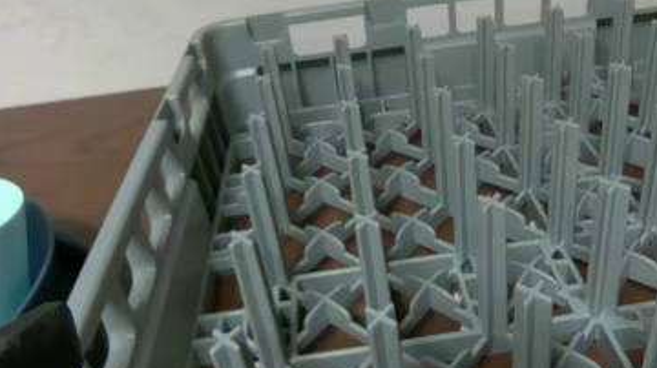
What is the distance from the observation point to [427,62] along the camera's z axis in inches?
17.63

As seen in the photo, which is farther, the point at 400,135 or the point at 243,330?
the point at 400,135

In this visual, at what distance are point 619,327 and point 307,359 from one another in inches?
5.80

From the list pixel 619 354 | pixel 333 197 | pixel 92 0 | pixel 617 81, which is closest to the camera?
pixel 619 354

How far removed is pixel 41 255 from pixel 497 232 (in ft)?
0.78

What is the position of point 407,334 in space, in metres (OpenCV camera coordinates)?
(0.040, 0.075, 0.300)

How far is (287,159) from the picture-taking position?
438mm

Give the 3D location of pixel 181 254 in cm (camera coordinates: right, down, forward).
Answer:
(-7.7, 3.6, 32.2)

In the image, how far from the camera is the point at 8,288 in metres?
0.30

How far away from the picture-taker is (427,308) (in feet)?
1.02

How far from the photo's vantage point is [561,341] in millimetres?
281

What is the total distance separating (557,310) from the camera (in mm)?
296

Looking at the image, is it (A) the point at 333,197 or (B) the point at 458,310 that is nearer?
(B) the point at 458,310

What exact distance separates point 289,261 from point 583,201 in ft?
0.59

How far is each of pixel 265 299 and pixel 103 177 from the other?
273mm

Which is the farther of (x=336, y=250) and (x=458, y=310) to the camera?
(x=336, y=250)

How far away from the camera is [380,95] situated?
48.0 cm

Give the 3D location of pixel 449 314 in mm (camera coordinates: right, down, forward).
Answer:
(62, 66, 304)

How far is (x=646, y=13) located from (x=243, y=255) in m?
0.38

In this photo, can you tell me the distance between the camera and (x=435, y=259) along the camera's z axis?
326mm

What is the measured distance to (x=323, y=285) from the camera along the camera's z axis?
333 mm

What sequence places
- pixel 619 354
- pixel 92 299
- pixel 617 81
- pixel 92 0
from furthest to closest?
pixel 92 0
pixel 617 81
pixel 619 354
pixel 92 299

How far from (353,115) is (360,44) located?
0.07 meters
